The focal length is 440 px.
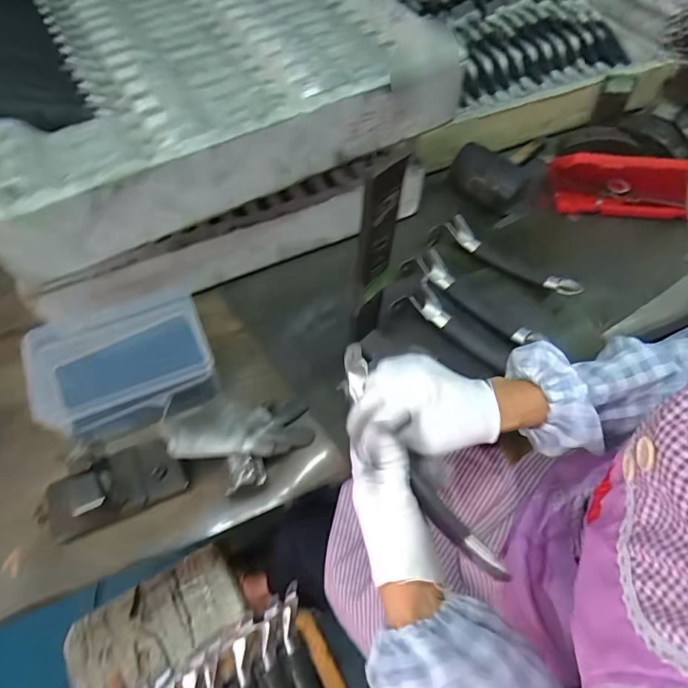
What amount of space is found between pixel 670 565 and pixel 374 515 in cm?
17.8

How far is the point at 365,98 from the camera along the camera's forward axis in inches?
18.98

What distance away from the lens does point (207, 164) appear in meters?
0.427

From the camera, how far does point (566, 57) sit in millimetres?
870

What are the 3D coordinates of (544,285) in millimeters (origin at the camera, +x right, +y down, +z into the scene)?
(277, -81, 607)

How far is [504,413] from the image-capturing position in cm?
36.7

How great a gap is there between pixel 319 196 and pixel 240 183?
158mm

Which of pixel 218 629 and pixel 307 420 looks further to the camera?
pixel 218 629

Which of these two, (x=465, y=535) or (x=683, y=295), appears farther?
(x=683, y=295)

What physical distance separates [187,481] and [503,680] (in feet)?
1.070

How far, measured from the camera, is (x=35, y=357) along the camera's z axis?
1.598 feet

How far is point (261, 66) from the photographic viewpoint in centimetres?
54.2

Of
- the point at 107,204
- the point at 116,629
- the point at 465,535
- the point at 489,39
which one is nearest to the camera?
the point at 465,535

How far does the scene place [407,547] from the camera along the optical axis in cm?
31.5

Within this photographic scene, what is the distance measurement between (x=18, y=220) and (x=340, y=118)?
12.83 inches

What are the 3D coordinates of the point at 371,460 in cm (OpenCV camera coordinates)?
(2.3, 9.5, 36.2)

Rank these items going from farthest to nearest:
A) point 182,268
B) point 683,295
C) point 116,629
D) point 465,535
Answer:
point 116,629, point 683,295, point 182,268, point 465,535

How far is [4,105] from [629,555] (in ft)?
2.318

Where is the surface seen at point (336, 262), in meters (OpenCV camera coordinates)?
(-0.011, -0.125, 0.678)

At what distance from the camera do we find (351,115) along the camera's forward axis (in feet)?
1.592

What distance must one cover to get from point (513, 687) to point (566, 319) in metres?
0.465

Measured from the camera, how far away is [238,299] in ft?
2.013

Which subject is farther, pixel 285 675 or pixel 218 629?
pixel 218 629
